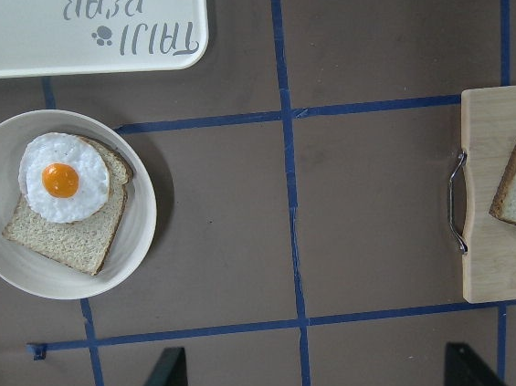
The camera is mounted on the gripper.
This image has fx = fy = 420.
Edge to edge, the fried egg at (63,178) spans 4 in.
